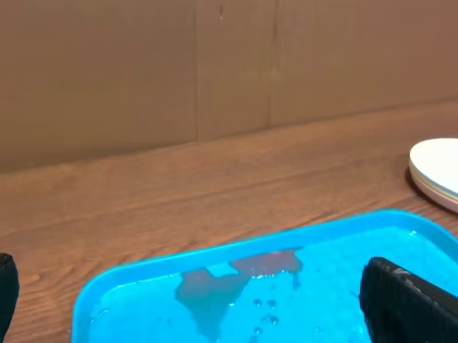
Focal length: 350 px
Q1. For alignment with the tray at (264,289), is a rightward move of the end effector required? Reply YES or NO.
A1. YES.

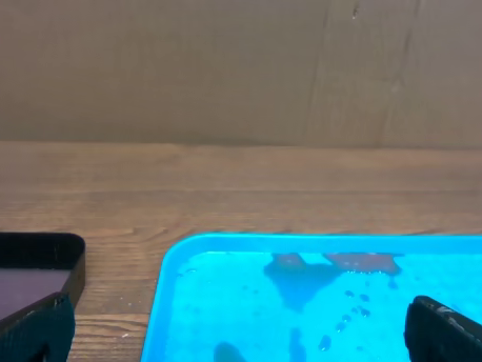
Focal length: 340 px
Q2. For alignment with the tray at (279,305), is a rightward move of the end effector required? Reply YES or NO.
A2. YES.

